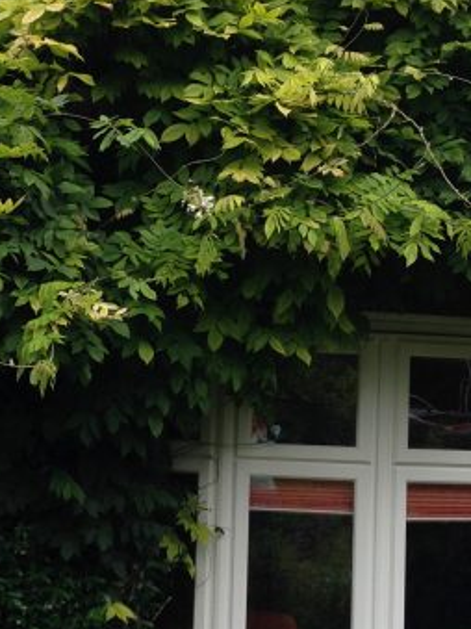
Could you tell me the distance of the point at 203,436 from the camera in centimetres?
564

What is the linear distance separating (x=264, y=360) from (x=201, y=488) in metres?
0.81

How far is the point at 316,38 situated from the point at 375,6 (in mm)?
296

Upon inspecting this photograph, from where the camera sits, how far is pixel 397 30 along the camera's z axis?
535cm

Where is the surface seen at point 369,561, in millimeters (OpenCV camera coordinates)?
(580, 1072, 5650)

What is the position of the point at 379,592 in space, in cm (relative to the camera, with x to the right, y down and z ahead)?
(62, 121, 564)

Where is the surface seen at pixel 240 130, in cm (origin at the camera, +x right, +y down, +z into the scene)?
(1, -69, 491)

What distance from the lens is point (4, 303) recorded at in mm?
4704

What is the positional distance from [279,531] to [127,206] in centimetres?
164

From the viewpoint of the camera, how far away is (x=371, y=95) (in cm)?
497

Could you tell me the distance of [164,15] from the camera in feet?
16.7

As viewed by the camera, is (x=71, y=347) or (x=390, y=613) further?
(x=390, y=613)

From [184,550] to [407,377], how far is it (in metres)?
1.25

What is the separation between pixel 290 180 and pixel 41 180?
3.08ft

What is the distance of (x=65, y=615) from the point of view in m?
5.25

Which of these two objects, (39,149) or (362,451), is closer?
(39,149)

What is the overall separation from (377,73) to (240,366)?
1312 millimetres

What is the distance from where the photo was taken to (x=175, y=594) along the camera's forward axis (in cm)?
571

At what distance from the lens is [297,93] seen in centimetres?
481

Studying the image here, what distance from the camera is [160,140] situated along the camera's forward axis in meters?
5.14
